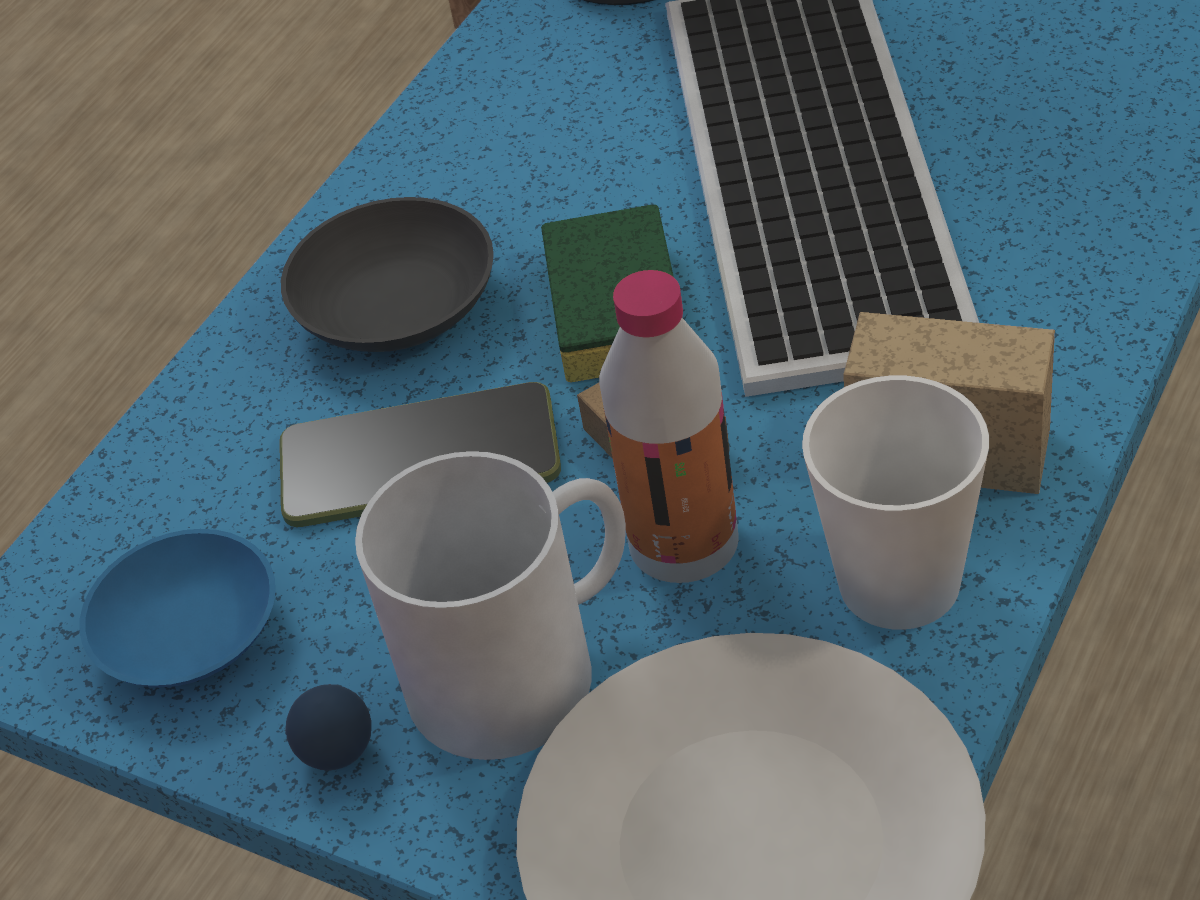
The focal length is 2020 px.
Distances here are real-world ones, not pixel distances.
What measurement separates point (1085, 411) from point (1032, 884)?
826mm

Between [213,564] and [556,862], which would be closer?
[556,862]

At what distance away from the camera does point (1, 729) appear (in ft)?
3.28

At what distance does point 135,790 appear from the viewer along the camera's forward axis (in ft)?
3.19

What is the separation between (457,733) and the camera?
3.062ft

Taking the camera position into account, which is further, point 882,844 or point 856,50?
point 856,50

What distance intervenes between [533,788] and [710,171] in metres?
0.44

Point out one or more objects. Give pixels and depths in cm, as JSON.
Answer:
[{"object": "mug", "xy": [502, 638], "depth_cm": 88.3}, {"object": "sponge", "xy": [593, 277], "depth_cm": 112.1}]

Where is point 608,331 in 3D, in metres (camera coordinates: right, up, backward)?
(0.005, 0.064, -1.090)

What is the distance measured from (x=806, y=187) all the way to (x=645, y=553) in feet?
0.93

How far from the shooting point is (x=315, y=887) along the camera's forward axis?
1.85 meters

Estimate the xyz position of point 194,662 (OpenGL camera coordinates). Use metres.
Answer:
(-0.201, -0.105, -1.002)

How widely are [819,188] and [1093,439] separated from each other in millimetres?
238

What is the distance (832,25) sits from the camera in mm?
1274

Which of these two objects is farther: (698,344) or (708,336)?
(708,336)

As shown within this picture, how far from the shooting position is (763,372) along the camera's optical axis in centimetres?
107.6

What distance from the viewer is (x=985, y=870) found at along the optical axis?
177.5cm

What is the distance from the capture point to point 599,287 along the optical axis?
3.657 ft
